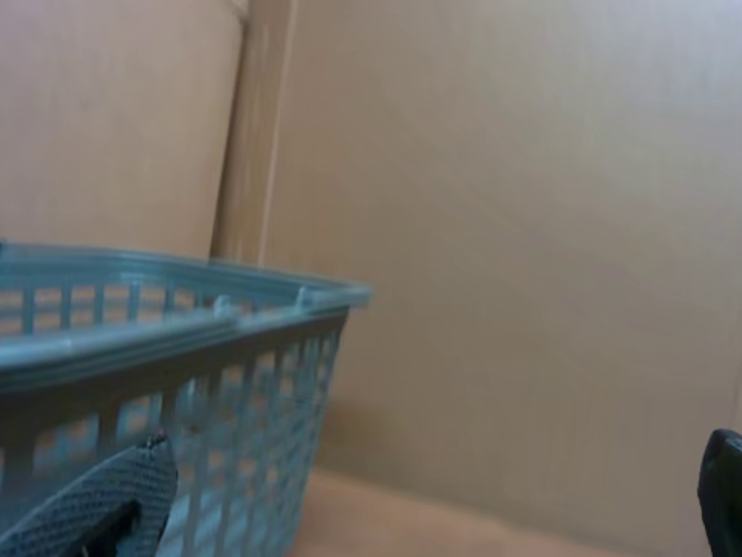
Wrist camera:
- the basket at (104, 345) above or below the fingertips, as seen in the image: above
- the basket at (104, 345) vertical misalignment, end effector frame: 30 mm down
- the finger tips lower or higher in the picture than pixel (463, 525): higher
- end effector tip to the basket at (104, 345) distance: 148 mm
